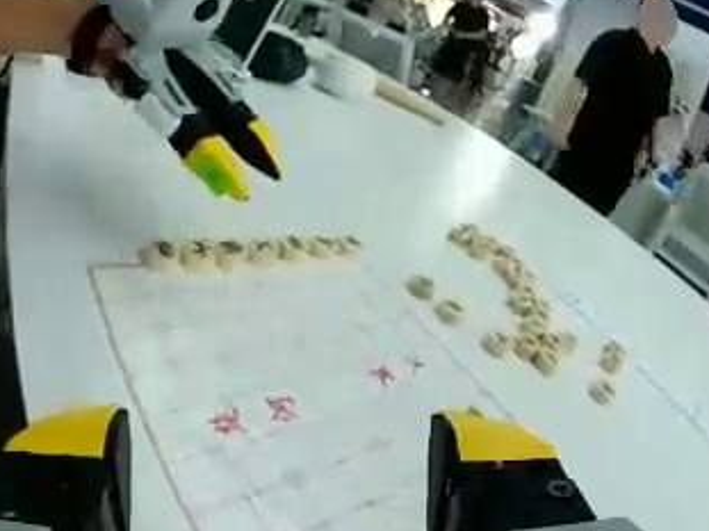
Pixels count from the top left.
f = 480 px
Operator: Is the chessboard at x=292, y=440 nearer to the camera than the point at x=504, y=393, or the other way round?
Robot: the chessboard at x=292, y=440
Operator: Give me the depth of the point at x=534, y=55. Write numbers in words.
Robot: four hundred twenty-seven centimetres
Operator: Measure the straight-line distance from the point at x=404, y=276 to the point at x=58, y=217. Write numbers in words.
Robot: thirty-two centimetres
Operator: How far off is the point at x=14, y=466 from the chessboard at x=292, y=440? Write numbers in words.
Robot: twenty centimetres
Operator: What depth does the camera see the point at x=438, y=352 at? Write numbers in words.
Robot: thirty-nine centimetres
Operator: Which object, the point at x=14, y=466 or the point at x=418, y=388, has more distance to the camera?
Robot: the point at x=418, y=388
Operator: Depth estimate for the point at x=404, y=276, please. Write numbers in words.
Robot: forty-seven centimetres
